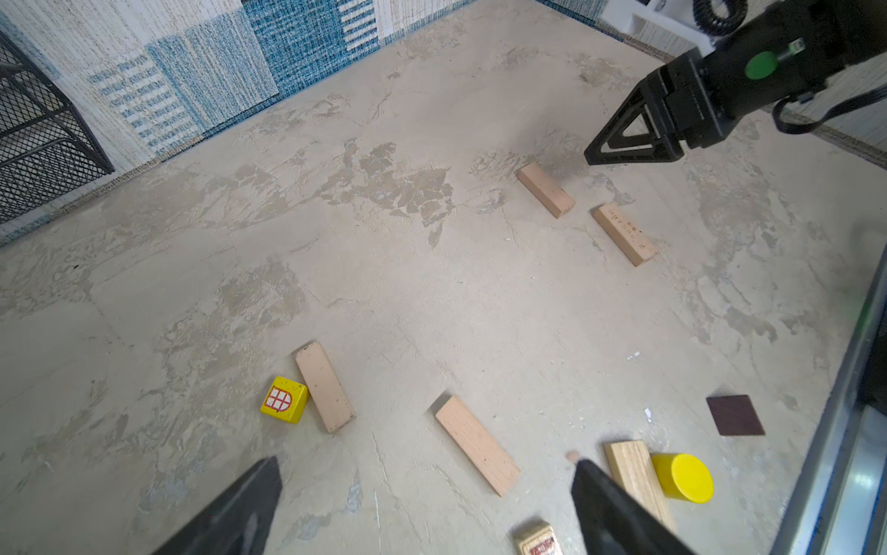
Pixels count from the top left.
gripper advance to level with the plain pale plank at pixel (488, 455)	10.1 centimetres
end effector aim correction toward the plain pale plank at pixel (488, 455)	5.3 centimetres right, 15.5 centimetres down
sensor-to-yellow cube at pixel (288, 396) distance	26.9 centimetres
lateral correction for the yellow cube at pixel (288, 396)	11.7 centimetres left
